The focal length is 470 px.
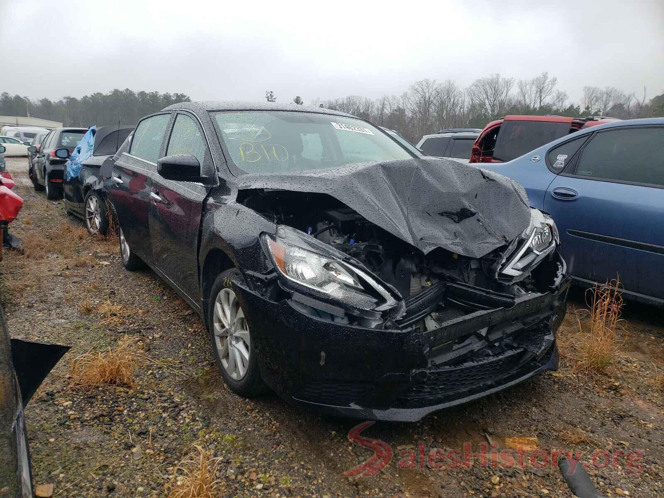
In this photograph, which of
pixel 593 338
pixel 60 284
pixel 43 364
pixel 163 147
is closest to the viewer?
pixel 43 364

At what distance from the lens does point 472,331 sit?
213 centimetres

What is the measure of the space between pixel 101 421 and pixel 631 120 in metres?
4.36

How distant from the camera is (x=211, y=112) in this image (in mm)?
3287

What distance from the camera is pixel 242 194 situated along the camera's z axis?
260cm

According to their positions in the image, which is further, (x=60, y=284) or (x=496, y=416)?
(x=60, y=284)

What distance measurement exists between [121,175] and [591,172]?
4138 millimetres

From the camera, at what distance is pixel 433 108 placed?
4119 cm

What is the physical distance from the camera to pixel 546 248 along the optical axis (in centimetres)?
272

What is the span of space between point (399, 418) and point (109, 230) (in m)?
5.54

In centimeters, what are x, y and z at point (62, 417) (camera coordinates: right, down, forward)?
(-136, 85, 237)

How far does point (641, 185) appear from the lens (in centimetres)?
353

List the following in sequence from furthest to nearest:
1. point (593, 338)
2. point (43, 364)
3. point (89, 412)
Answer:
1. point (593, 338)
2. point (89, 412)
3. point (43, 364)

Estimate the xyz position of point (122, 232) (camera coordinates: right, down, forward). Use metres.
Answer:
(-2.11, -0.17, 4.74)

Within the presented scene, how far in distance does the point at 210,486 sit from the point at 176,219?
1.83 metres

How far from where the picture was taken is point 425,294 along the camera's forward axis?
225cm

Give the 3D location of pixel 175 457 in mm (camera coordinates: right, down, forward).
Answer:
(-702, 935, 2111)

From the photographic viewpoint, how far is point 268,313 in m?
2.05

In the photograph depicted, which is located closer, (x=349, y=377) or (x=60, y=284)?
(x=349, y=377)

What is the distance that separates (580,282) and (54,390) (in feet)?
12.4

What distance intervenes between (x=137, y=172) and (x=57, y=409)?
7.18 feet

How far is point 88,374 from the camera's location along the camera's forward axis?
8.75 ft

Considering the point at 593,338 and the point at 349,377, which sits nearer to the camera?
the point at 349,377
